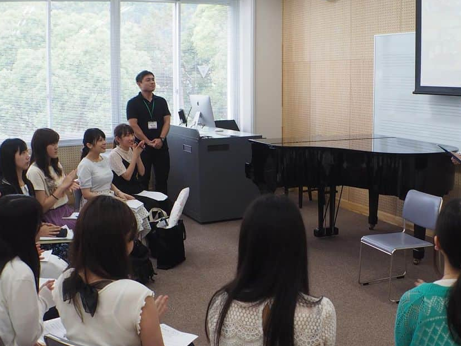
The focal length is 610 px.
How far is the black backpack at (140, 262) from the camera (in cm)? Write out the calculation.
Edges: (135, 239), (147, 285)
Actual span ≈ 36.1 cm
Span in the image = √((147 − 135)² + (285 − 239)²) = 48 px
Depth = focal length × actual span ÷ span in the image = 610 × 36.1 ÷ 48 = 458.8 cm
